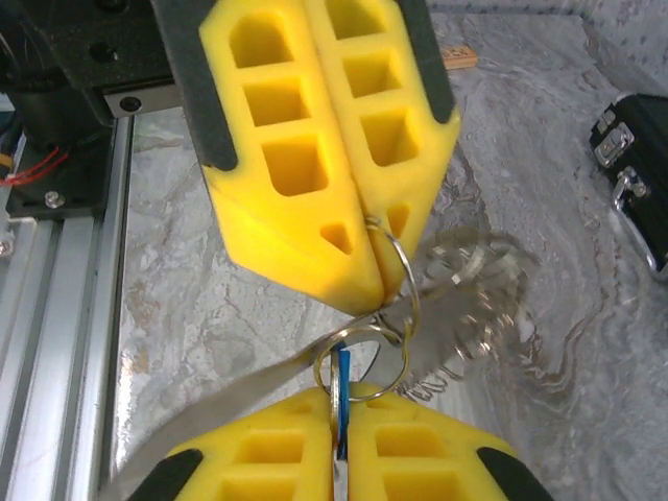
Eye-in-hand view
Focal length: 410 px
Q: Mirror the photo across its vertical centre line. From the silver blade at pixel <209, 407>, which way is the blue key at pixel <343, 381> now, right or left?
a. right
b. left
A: b
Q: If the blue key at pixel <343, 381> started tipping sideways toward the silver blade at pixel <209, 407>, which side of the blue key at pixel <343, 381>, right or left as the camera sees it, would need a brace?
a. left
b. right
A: a
